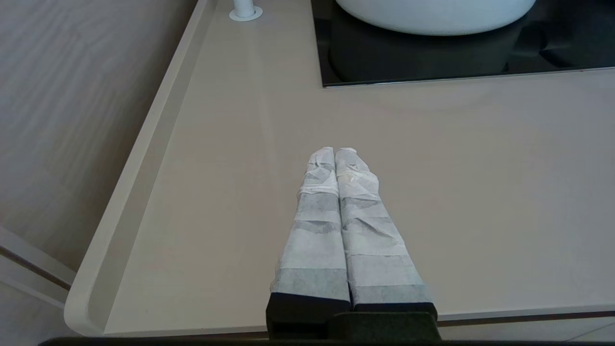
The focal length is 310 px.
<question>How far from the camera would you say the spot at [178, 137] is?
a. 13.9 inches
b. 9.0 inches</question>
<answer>a</answer>
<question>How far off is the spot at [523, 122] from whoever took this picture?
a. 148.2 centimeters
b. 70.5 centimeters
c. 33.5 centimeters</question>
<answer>c</answer>
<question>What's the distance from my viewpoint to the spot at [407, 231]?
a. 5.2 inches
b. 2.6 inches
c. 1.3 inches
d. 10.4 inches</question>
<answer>d</answer>
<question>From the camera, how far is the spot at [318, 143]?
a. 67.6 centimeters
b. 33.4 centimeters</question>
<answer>b</answer>
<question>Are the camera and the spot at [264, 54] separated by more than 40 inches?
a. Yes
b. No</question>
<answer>b</answer>
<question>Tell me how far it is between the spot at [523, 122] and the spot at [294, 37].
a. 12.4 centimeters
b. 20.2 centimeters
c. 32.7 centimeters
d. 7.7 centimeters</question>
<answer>c</answer>
